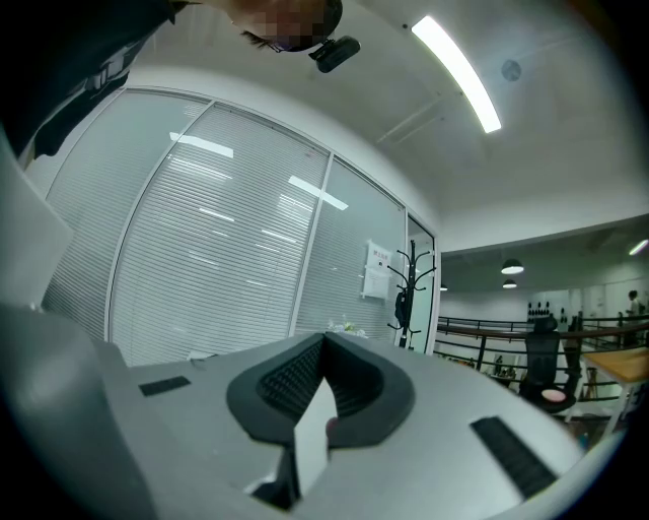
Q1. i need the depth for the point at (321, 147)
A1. 129 cm

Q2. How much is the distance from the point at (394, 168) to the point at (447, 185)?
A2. 105 cm

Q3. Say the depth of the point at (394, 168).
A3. 204 cm

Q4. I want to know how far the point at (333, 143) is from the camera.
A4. 142 cm

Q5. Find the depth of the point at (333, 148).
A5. 139 cm

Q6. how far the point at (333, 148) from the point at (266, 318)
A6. 163 cm

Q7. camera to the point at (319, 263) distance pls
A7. 108 cm

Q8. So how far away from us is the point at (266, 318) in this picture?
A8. 82 cm

